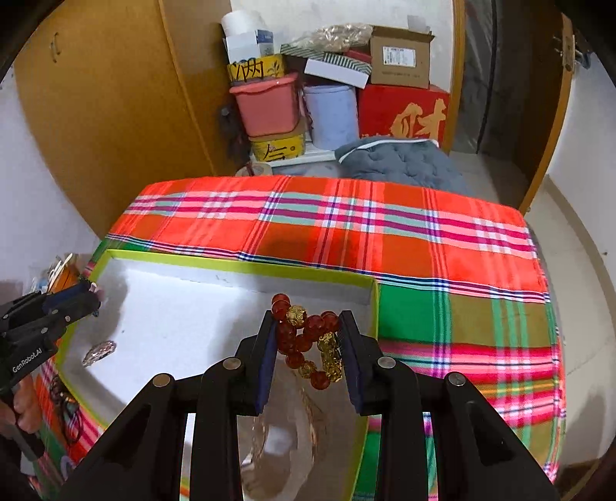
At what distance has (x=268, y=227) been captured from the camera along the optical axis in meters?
0.224

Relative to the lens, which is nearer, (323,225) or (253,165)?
(323,225)

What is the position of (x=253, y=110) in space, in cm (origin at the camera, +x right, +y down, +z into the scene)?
(-17.8, -49.3, 66.6)

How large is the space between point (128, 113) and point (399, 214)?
27.75 inches

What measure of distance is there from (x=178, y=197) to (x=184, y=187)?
0.074ft

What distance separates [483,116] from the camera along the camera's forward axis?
3.236ft

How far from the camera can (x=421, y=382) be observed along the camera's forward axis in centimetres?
6.9

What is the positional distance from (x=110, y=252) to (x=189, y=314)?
136 mm

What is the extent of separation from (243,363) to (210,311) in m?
0.111

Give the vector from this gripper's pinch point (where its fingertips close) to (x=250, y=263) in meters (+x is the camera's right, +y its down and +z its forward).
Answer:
(-0.040, -0.033, 0.031)

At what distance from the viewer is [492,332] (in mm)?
133

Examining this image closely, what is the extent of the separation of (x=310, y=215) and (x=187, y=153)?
0.539 m

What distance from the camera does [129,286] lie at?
0.197 metres

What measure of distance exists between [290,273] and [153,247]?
18.6 cm

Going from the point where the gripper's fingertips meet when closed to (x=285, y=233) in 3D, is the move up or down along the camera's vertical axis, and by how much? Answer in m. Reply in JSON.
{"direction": "up", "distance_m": 0.060}

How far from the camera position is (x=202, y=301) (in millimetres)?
178

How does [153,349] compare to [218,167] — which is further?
[218,167]

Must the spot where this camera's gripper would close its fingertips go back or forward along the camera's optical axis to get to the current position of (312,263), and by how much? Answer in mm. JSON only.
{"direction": "forward", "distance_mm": 65}

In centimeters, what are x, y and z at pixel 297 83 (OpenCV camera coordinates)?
(-3.0, -60.6, 65.6)

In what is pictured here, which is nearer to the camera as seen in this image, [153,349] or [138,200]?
[153,349]

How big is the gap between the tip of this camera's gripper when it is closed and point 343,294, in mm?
39

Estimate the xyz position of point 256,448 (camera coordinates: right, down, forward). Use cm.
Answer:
(-3.0, 11.5, 10.7)

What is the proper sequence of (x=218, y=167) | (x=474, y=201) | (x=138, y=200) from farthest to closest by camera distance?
1. (x=218, y=167)
2. (x=138, y=200)
3. (x=474, y=201)

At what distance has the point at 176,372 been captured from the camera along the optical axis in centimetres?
14.4

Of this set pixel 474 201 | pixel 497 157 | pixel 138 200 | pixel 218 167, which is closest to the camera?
pixel 474 201

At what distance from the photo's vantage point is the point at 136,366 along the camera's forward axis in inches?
5.75

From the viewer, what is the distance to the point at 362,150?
69.7cm
